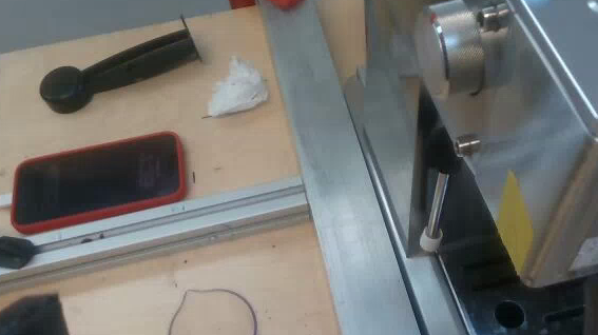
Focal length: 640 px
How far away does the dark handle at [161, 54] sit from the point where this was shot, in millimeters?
646 millimeters.
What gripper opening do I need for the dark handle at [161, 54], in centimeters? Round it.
3 centimeters.
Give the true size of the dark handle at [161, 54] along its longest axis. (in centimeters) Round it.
12 centimeters.
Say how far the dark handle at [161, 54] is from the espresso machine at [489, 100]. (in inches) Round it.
19 inches.
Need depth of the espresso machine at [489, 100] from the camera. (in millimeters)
230 millimeters.
